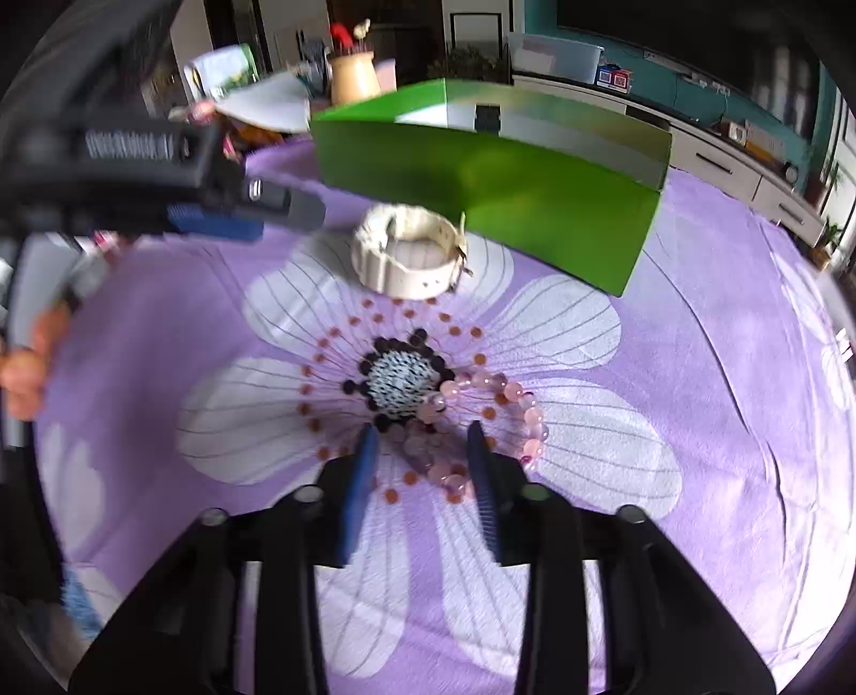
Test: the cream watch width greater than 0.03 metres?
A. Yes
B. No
A

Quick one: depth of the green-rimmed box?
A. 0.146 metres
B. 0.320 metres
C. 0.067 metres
A

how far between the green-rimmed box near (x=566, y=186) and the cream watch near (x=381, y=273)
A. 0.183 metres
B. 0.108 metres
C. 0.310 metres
B

